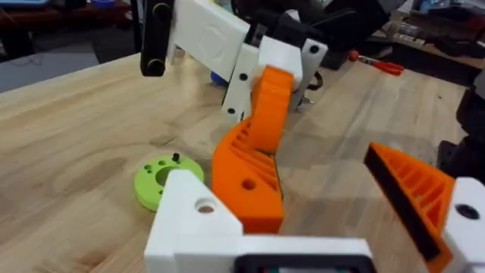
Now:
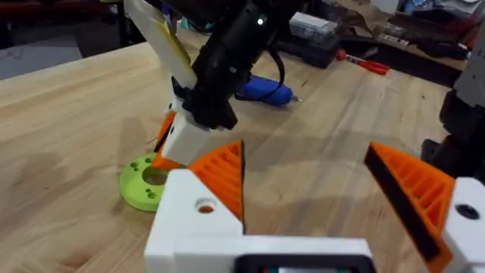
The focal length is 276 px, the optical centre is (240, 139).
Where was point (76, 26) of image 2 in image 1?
[93, 32]
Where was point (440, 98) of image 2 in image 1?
[458, 98]
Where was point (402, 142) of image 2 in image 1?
[418, 144]
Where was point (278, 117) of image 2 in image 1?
[289, 120]
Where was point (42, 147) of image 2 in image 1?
[61, 150]
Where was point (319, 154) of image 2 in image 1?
[331, 156]
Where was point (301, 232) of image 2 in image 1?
[314, 234]
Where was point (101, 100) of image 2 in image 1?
[117, 104]
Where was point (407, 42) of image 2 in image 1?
[423, 41]
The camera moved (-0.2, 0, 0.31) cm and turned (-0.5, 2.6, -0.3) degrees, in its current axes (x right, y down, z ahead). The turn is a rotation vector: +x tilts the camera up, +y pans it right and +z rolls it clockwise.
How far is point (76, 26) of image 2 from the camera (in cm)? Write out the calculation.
In image 1: (93, 32)
Lens distortion: small
Corrected for the turn = (93, 32) rotated by (0.5, -2.6, 0.3) degrees = (77, 26)
Parallax in x = 77 − 76 = 1 px, too small to triangulate
Depth by eye ≈ 283.8 cm
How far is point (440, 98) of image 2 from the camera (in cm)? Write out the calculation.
In image 1: (458, 98)
Lens distortion: small
Corrected for the turn = (458, 98) rotated by (0.5, -2.6, 0.3) degrees = (439, 98)
Parallax in x = 439 − 440 = -1 px, too small to triangulate
Depth by eye ≈ 74.0 cm
